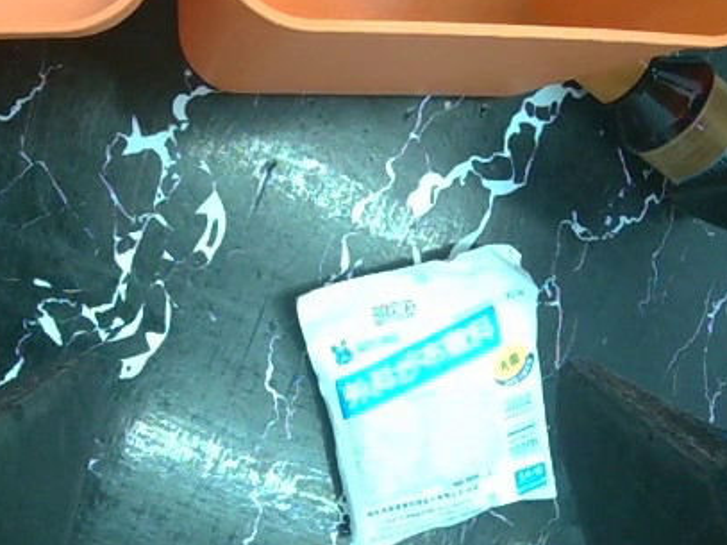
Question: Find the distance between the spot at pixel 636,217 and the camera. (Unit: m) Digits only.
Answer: 0.354

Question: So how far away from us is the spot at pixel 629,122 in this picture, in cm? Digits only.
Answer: 32.2

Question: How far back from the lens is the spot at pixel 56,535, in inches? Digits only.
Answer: 5.0

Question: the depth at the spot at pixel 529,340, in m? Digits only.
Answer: 0.316

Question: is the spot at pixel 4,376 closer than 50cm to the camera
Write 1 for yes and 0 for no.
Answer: 1

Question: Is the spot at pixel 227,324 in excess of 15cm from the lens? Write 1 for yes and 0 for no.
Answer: 1

